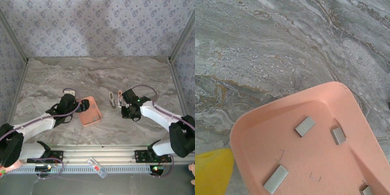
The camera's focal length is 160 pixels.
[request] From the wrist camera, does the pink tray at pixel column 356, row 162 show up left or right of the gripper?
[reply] right
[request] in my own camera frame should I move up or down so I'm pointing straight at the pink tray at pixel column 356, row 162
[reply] down
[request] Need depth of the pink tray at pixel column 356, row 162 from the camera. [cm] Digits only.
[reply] 20.1
